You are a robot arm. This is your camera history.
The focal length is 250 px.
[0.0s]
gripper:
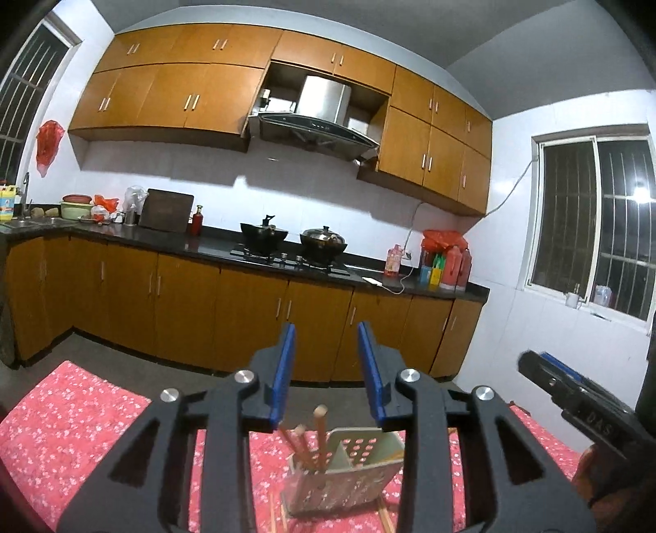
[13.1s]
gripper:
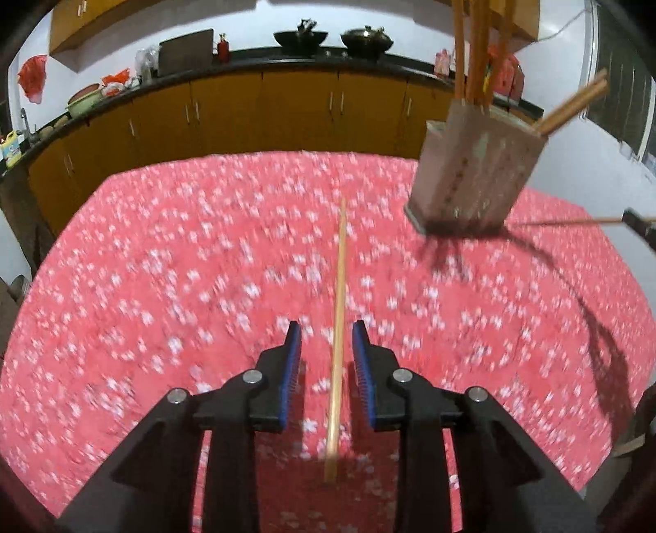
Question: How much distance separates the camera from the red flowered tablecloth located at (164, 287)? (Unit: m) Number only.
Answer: 0.18

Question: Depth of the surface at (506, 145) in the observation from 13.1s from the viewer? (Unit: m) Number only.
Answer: 0.17

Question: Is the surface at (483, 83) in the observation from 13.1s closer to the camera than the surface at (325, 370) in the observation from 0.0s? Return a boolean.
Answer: true

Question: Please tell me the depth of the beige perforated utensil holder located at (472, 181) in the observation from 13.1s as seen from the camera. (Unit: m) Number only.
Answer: 0.20

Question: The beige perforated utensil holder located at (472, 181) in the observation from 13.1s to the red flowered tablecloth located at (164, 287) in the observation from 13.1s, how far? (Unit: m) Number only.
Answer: 0.30

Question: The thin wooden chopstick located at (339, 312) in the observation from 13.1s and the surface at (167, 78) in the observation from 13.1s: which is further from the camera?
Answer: surface at (167, 78) in the observation from 13.1s

